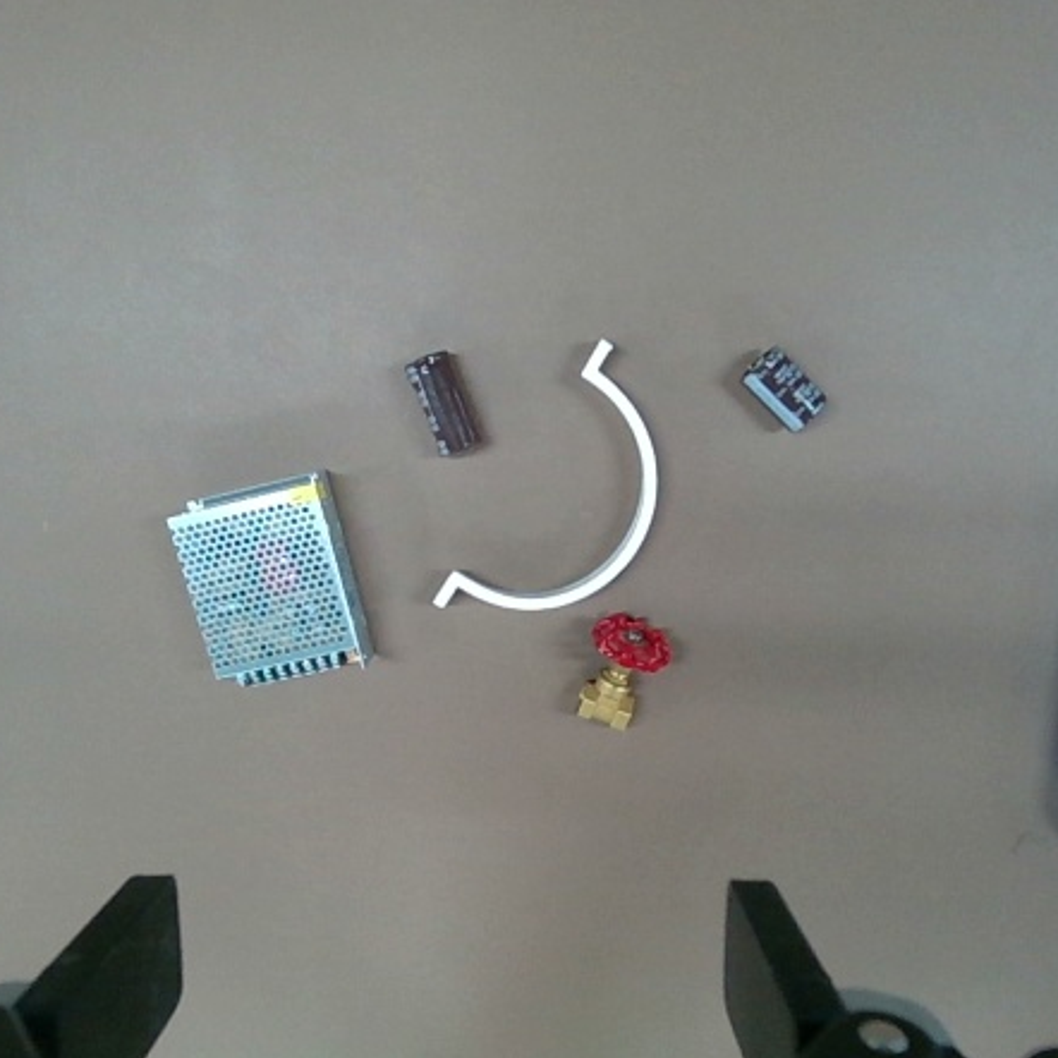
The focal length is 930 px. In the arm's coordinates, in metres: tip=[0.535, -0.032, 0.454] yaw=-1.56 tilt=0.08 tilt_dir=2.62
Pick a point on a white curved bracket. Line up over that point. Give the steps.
White curved bracket: at (585, 587)
Spot straight below the gripper: (524, 563)
Error right in the picture ≈ 0.040 m
Error up in the picture ≈ -0.014 m
Picture right, in the arm's axes = (cos(yaw), sin(yaw)) = (cos(-1.56), sin(-1.56)) = (0.011, -1.000)
Picture up, in the arm's axes = (-sin(yaw), cos(yaw)) = (1.000, 0.011)
Move = error right × picture right + error up × picture up = 0.040 × (0.011, -1.000) + (-0.014) × (1.000, 0.011) = (-0.014, -0.040) m
New position = tip + move = (0.535, -0.032) + (-0.014, -0.040) = (0.521, -0.072) m
Length of the move = √((-0.014)² + (-0.040)²) = 0.042 m
Lined up before moving (within 0.02 m)? 0.042 ≥ 0.02, so no
